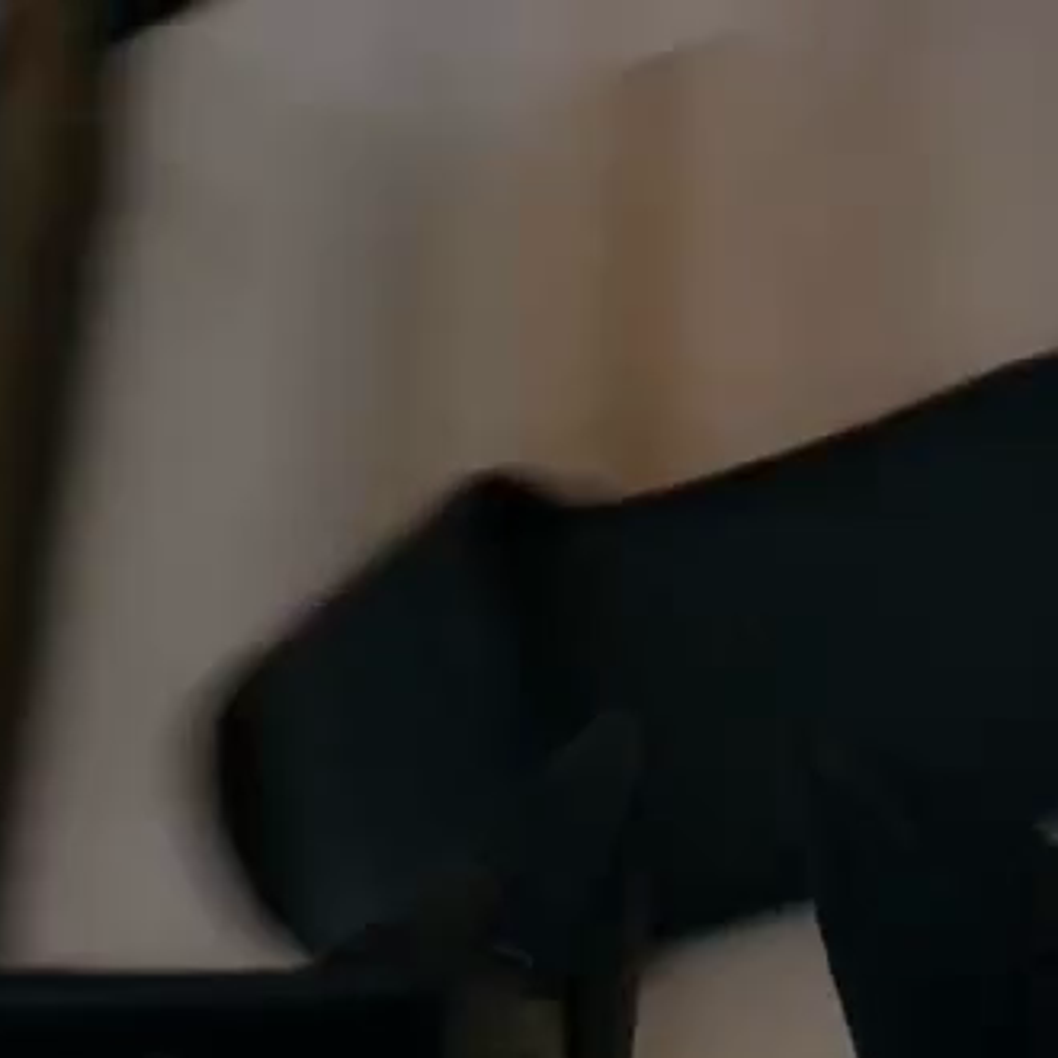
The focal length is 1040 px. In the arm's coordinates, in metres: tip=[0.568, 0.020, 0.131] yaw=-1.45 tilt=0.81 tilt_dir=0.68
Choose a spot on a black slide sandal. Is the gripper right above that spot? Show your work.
Black slide sandal: at (883, 671)
Where the gripper would land: (981, 841)
Gap right in the picture ≈ -0.013 m
Gap up in the picture ≈ 0.034 m
Picture right, in the arm's axes = (cos(yaw), sin(yaw)) = (cos(-1.45), sin(-1.45)) = (0.121, -0.993)
Picture up, in the arm's axes = (-sin(yaw), cos(yaw)) = (0.993, 0.121)
Move = gap right × picture right + gap up × picture up = -0.013 × (0.121, -0.993) + 0.034 × (0.993, 0.121) = (0.032, 0.017) m
New position = tip + move = (0.568, 0.020) + (0.032, 0.017) = (0.600, 0.037) m
Distance to move = √(0.032² + 0.017²) = 0.036 m
Lined up (within 0.02 m)? 0.036 ≥ 0.02, so no
